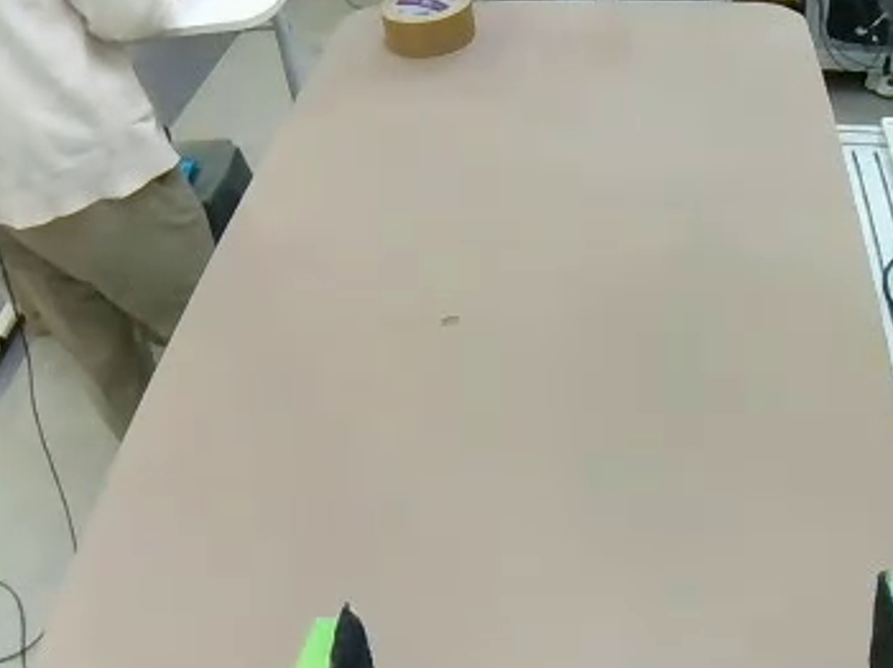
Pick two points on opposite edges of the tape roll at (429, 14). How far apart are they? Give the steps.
Actual span ≈ 10.9 cm
Edges: (382, 27), (473, 14)
Span in the image = sqrt((473 - 382)^2 + (27 - 14)^2) = 92 px
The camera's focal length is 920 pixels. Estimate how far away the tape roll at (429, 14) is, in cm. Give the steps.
Distance from the camera = focal length * actual span / span in the image = 920 * 10.9 / 92 = 109.0 cm
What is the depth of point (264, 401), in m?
0.71
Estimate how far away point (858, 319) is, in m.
0.72
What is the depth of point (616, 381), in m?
0.70
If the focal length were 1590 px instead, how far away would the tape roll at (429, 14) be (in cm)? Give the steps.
Distance from the camera = focal length * actual span / span in the image = 1590 * 10.9 / 92 = 188.4 cm
